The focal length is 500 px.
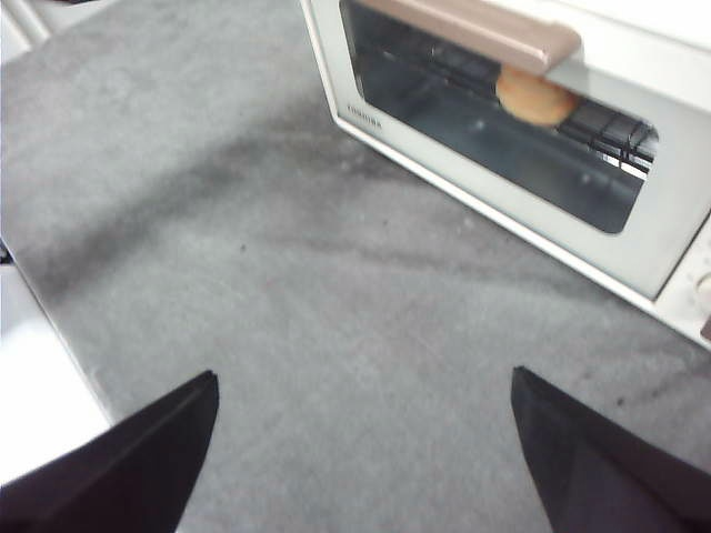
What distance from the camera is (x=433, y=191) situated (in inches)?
16.74

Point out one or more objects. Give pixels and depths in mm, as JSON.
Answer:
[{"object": "bread", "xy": [536, 99], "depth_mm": 303}]

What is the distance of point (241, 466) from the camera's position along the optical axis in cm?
32.6

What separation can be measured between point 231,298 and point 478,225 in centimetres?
20.5

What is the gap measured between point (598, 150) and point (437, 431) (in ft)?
0.796

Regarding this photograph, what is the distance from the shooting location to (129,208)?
46.9 cm

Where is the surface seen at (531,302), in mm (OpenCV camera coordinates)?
(119, 27, 358)

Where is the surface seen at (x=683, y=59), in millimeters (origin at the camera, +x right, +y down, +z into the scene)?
(125, -81, 197)

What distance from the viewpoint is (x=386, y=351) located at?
35.4 cm

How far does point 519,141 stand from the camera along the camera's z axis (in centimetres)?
41.0

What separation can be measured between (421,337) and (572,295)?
0.111 m

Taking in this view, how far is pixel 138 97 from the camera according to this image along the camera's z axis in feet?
1.838

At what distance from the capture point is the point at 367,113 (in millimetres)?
413

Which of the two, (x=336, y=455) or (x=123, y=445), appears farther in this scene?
(x=336, y=455)

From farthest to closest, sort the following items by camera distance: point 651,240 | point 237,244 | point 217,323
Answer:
point 237,244, point 217,323, point 651,240

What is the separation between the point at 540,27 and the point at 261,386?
10.88 inches

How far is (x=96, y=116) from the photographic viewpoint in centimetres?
55.4

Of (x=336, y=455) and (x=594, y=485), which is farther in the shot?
(x=336, y=455)
